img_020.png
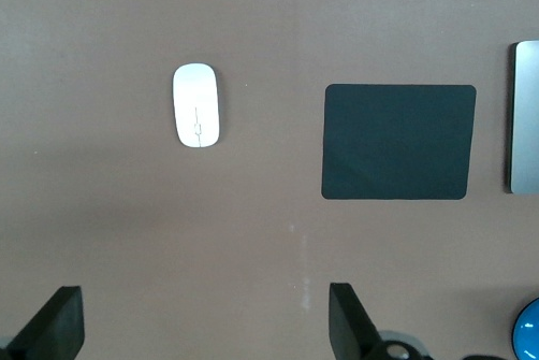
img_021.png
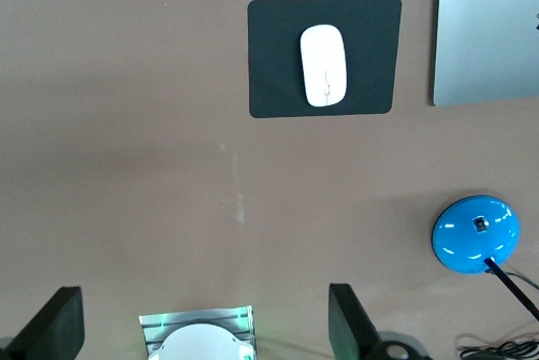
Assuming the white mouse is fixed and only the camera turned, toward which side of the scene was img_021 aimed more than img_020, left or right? left
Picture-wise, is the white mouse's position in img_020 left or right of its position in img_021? left
